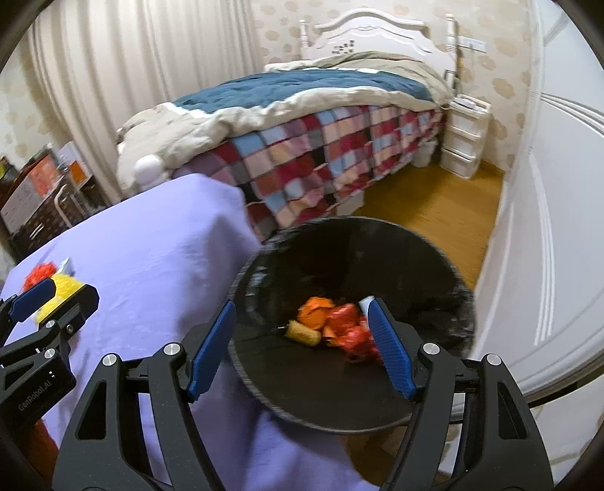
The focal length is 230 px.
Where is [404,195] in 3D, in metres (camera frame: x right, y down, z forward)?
(0.593, -0.280, 1.253)

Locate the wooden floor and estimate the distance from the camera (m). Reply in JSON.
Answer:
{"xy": [427, 204], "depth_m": 1.186}

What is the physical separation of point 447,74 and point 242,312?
1.984 m

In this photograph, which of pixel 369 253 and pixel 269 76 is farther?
pixel 269 76

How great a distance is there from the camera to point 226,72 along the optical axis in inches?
66.54

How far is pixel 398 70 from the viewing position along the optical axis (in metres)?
1.091

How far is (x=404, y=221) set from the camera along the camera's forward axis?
1115 millimetres

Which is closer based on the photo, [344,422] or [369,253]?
[344,422]

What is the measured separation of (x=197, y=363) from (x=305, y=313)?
0.886 ft

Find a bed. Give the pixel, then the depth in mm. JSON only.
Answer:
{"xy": [302, 113], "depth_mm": 556}

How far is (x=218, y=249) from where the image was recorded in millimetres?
254

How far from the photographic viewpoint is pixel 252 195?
0.554 meters

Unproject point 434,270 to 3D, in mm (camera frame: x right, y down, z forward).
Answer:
(168, 35, 262)

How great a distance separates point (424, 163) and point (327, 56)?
1.468 meters

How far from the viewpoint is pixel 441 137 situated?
1.352 metres

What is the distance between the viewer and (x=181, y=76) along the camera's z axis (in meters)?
1.406

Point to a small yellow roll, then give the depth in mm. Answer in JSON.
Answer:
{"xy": [304, 334], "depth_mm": 292}

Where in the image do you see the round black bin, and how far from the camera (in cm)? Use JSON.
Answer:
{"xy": [434, 264], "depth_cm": 26.2}

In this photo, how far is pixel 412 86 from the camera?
0.861 meters

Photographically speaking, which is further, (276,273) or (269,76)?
(269,76)

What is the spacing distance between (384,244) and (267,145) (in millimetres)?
374
